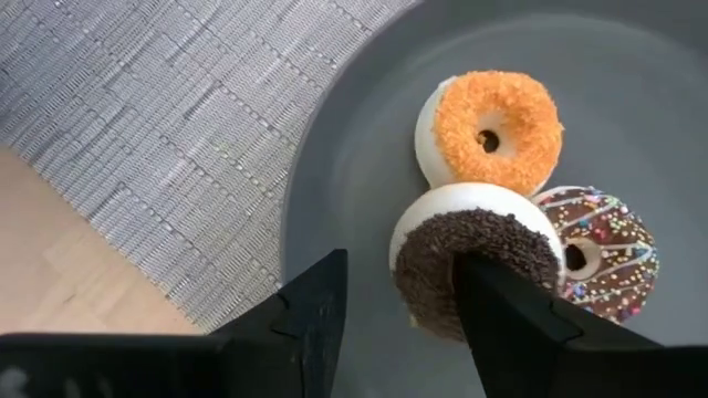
Operator: fingers to the dark brown mini donut seen at (426, 266) how far
Answer in inches. Answer in JSON.
Robot: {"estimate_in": 0.5}
